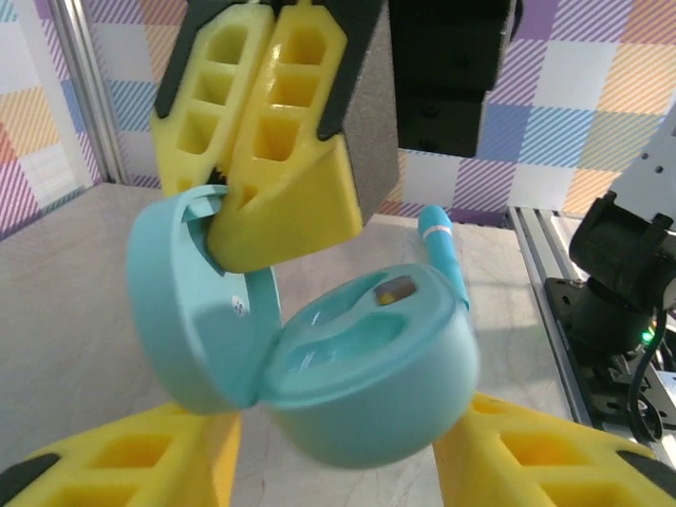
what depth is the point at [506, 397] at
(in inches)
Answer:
Its depth is about 14.4 inches.
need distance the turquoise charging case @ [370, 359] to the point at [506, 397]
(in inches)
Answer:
14.1 inches or so.
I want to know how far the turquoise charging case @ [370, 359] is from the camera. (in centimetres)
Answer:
Its depth is about 5.9 centimetres.
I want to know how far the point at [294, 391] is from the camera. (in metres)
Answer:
I'd say 0.060 metres.
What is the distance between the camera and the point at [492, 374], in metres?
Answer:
Maybe 0.387 metres.
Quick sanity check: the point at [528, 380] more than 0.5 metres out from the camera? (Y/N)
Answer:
N.
